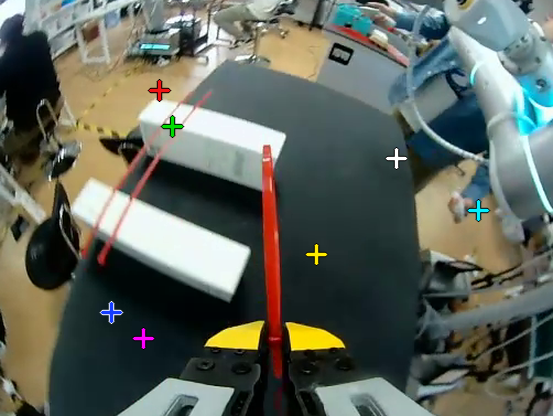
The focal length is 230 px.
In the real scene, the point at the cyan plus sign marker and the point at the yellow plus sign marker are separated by 2878 mm, point to point.
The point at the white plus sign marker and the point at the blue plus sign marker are 804 mm apart.
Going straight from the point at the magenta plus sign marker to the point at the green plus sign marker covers 357 mm.
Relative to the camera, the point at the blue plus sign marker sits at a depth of 283 mm.
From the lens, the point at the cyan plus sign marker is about 2047 mm away.
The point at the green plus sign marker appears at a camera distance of 364 mm.
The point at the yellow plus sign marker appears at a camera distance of 427 mm.
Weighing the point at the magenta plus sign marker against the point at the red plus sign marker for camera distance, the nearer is the point at the magenta plus sign marker.
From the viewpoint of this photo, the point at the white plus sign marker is 643 mm away.
